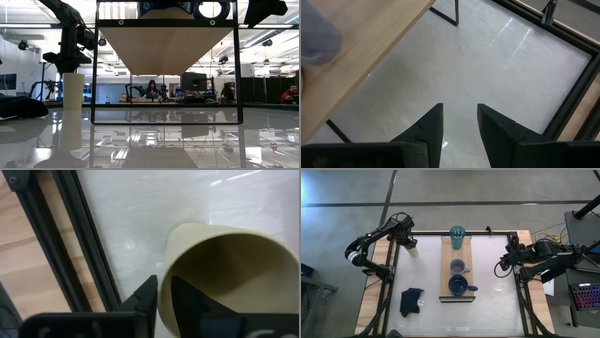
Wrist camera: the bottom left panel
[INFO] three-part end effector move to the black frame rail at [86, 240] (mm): left by 97 / up by 5 / forward by 101
